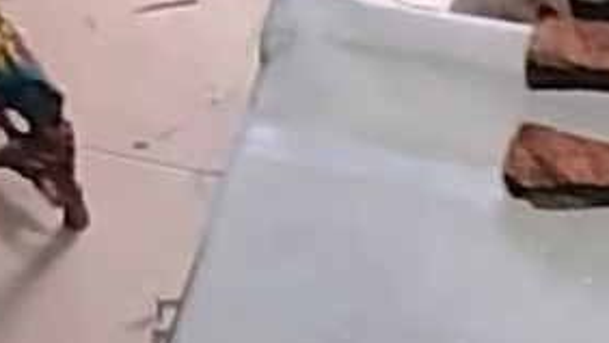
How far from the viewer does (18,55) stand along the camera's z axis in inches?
64.71

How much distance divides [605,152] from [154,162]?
3.441 feet

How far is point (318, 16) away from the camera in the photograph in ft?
3.67

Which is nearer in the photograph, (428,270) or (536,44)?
(428,270)

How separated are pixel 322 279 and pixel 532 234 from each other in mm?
154

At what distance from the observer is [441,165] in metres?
1.03

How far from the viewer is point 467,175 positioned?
3.363 feet

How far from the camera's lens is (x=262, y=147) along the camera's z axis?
3.433 ft

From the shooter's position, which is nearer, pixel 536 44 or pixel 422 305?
pixel 422 305

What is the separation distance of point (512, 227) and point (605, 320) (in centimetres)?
9.2

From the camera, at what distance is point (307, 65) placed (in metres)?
1.10

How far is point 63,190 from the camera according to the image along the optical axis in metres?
1.86

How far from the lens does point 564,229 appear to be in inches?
39.66

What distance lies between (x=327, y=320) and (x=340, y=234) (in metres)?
0.07

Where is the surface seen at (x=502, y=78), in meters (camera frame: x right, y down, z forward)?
(0.148, -0.070, 1.084)

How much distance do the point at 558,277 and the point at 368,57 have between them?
236mm

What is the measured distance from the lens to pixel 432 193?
3.334ft

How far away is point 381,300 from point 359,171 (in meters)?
0.11

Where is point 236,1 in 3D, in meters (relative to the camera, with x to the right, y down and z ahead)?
(-0.115, -0.287, 2.382)

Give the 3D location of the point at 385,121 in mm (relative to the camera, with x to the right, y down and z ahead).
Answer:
(60, -37, 1059)
